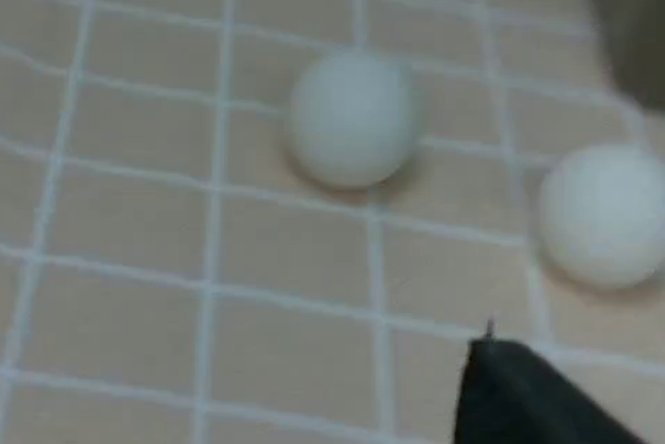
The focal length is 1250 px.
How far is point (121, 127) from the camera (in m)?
0.371
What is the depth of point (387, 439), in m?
0.304
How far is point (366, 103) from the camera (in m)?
0.352
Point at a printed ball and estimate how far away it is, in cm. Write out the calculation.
Position in the image: (355, 100)
Edge pixels: (353, 50), (353, 188)
Size in pixels = 188 - 50 = 138 px
Physical size: about 3.9 cm
Depth = focal length * physical size / size in pixels = 1250 * 3.9 / 138 = 35.3 cm
